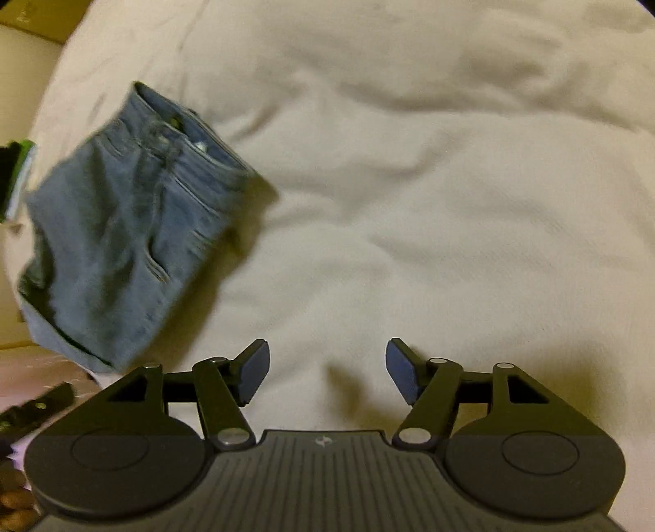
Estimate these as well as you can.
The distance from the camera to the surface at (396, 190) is 16.8 centimetres.
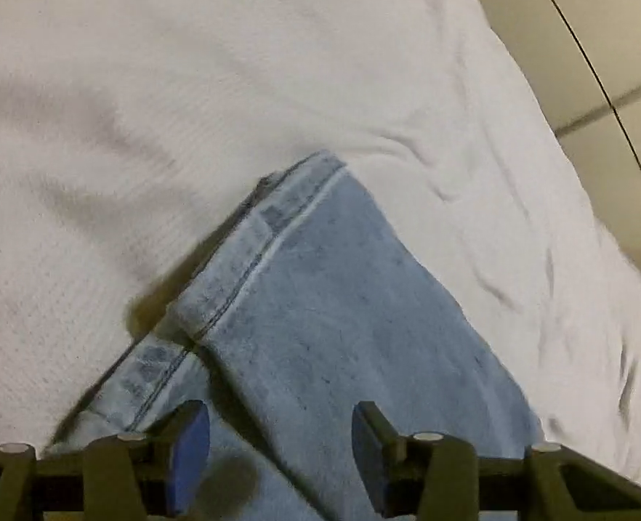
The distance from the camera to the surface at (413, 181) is 38.8 centimetres.
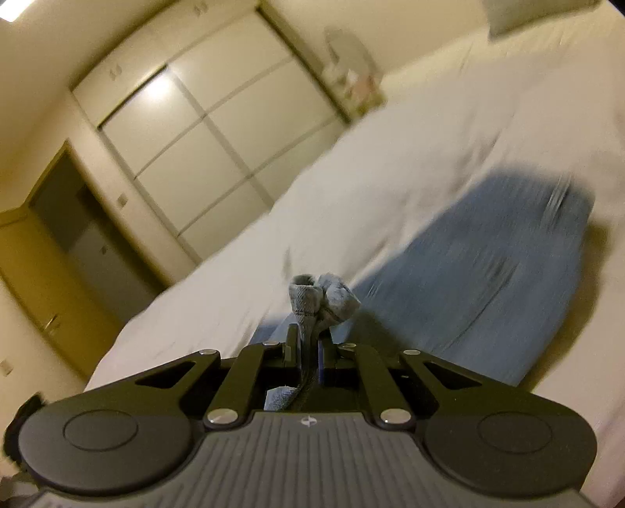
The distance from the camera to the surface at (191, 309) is 84.3 centimetres.
